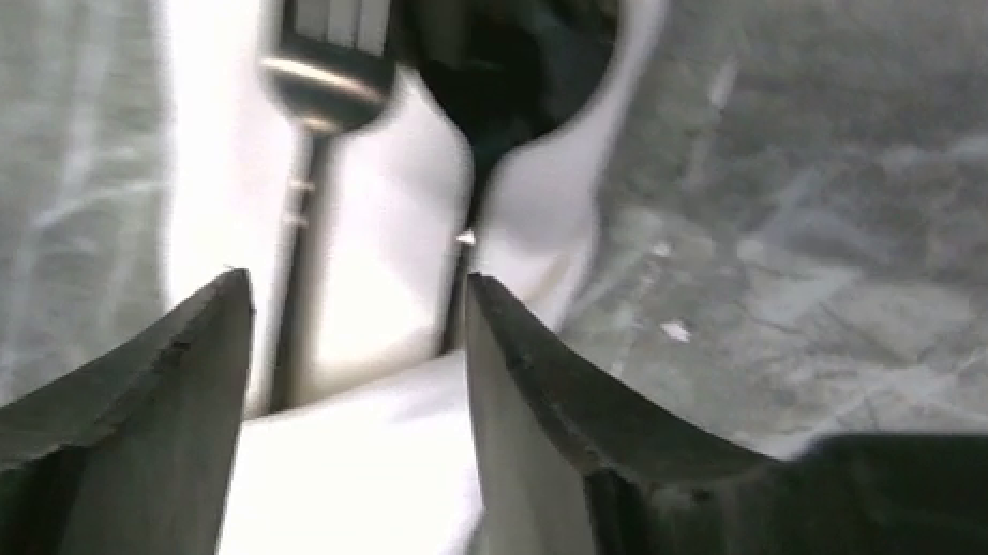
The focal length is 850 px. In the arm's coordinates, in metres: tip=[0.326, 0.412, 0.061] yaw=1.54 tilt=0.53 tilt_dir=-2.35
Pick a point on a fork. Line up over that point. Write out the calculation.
Fork: at (328, 63)
Where the gripper would land: (412, 221)
Gap right in the picture ≈ -0.018 m
Gap up in the picture ≈ 0.031 m
Picture right, in the arm's axes = (cos(yaw), sin(yaw)) = (cos(1.54), sin(1.54)) = (0.031, 1.000)
Picture up, in the arm's axes = (-sin(yaw), cos(yaw)) = (-1.000, 0.031)
Move = gap right × picture right + gap up × picture up = -0.018 × (0.031, 1.000) + 0.031 × (-1.000, 0.031) = (-0.032, -0.017) m
New position = tip + move = (0.326, 0.412) + (-0.032, -0.017) = (0.294, 0.395) m
Distance to move = √((-0.032)² + (-0.017)²) = 0.036 m
Lined up already (within 0.02 m)? 0.036 ≥ 0.02, so no
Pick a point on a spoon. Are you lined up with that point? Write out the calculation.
Spoon: at (509, 16)
Where the gripper would land: (412, 221)
Gap right in the picture ≈ 0.019 m
Gap up in the picture ≈ 0.048 m
Picture right, in the arm's axes = (cos(yaw), sin(yaw)) = (cos(1.54), sin(1.54)) = (0.031, 1.000)
Picture up, in the arm's axes = (-sin(yaw), cos(yaw)) = (-1.000, 0.031)
Move = gap right × picture right + gap up × picture up = 0.019 × (0.031, 1.000) + 0.048 × (-1.000, 0.031) = (-0.047, 0.020) m
New position = tip + move = (0.326, 0.412) + (-0.047, 0.020) = (0.279, 0.432) m
Distance to move = √((-0.047)² + 0.020²) = 0.051 m
Lined up (within 0.02 m)? 0.051 ≥ 0.02, so no
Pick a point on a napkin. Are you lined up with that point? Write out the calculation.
Napkin: at (352, 506)
Where the gripper would land: (412, 221)
Gap right in the picture ≈ -0.012 m
Gap up in the picture ≈ -0.082 m
Picture right, in the arm's axes = (cos(yaw), sin(yaw)) = (cos(1.54), sin(1.54)) = (0.031, 1.000)
Picture up, in the arm's axes = (-sin(yaw), cos(yaw)) = (-1.000, 0.031)
Move = gap right × picture right + gap up × picture up = -0.012 × (0.031, 1.000) + (-0.082) × (-1.000, 0.031) = (0.082, -0.015) m
New position = tip + move = (0.326, 0.412) + (0.082, -0.015) = (0.408, 0.397) m
Distance to move = √(0.082² + (-0.015)²) = 0.083 m
Lined up (within 0.02 m)? 0.083 ≥ 0.02, so no
